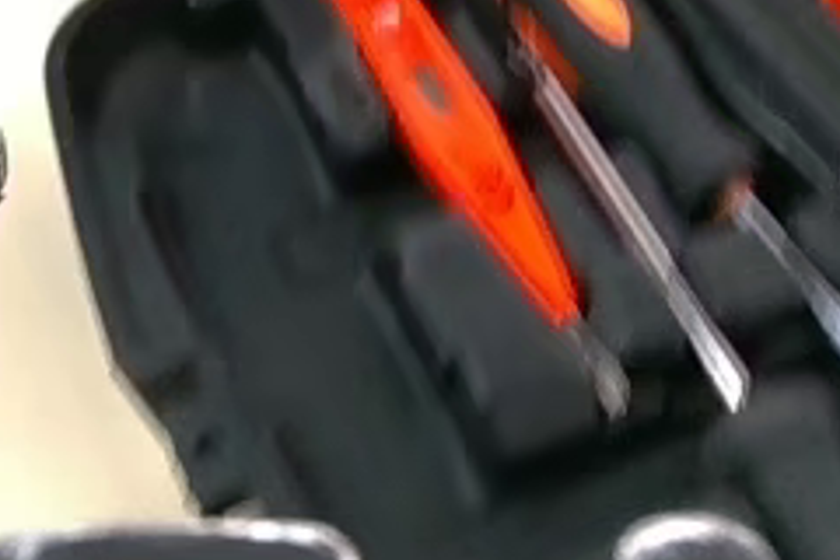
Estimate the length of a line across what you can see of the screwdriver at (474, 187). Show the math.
Actual size ≈ 1.7 cm
Edges: (447, 204), (519, 161)
Size in pixels = √((519 - 447)² + (204 - 161)²) = 84 px
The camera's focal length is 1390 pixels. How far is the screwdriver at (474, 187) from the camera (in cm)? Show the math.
Distance = focal length · actual size / size in pixels = 1390 · 1.7 / 84 = 28.1 cm
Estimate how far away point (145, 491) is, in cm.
25.3
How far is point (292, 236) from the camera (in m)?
0.283
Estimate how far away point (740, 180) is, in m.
0.266
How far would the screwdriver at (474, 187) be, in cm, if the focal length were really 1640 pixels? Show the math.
Distance = focal length · actual size / size in pixels = 1640 · 1.7 / 84 = 33.2 cm
